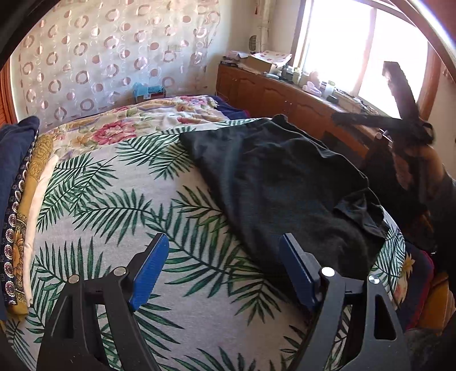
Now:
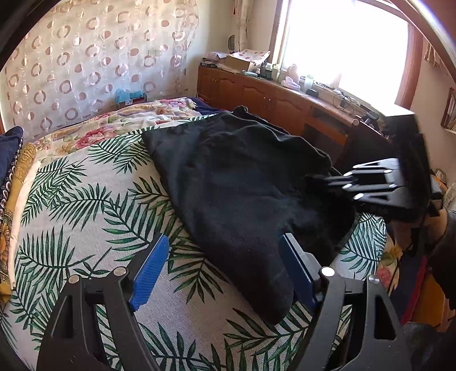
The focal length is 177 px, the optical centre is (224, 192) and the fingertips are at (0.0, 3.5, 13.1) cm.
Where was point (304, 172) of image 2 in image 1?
[347, 191]
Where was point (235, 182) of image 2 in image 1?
[287, 198]
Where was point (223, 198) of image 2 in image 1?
[278, 215]
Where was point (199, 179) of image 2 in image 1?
[253, 193]
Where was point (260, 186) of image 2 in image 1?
[310, 203]
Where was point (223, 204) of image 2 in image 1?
[278, 222]
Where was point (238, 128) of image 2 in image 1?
[285, 140]
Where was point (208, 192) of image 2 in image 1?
[262, 208]
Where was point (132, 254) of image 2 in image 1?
[186, 276]
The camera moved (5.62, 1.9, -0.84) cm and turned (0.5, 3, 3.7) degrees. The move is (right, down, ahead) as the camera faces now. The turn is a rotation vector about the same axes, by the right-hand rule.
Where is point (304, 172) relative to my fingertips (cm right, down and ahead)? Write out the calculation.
Match in image 1: (347, 191)
Lens distortion: too large to triangulate
Depth ≈ 24.0 cm
Right of the camera ≈ 11.7 cm
Down from the camera ≈ -2.9 cm
From the fingertips = (right, down, depth) − fingertips = (11.7, -2.9, 24.0) − (0.0, 3.5, 13.1) = (11.7, -6.4, 10.9) cm
Would the fingertips close on that exact spot? no
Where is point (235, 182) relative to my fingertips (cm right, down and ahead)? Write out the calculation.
Match in image 1: (287, 198)
Lens distortion: too large to triangulate
Depth ≈ 22.9 cm
Right of the camera = (x − centre x) × depth / focal length = (235 − 224) × 22.9 / 177 = 1.4 cm
Down from the camera = (y − centre y) × depth / focal length = (182 − 192) × 22.9 / 177 = -1.3 cm
From the fingertips = (right, down, depth) − fingertips = (1.4, -1.3, 22.9) − (0.0, 3.5, 13.1) = (1.4, -4.8, 9.8) cm
Would the fingertips close on that exact spot? no
